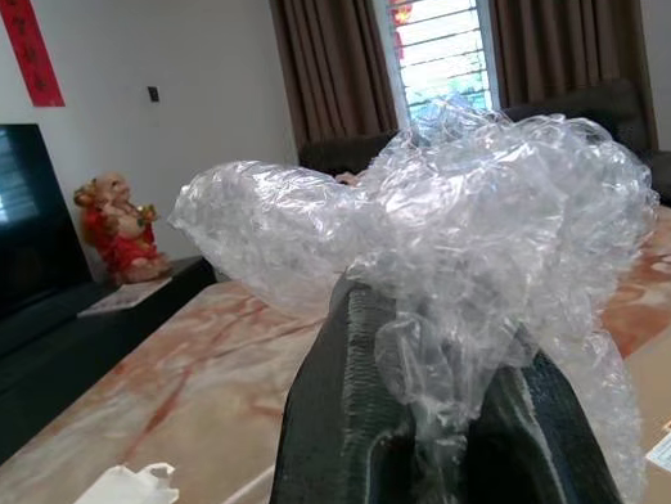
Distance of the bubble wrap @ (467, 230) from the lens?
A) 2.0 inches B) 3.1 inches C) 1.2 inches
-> B
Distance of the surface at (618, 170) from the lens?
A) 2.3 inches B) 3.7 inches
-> B
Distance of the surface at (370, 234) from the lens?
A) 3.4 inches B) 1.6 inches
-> A
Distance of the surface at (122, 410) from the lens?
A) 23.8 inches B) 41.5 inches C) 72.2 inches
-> A
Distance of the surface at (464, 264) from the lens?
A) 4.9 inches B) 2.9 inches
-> B
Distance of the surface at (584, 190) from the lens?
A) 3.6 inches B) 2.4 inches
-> A
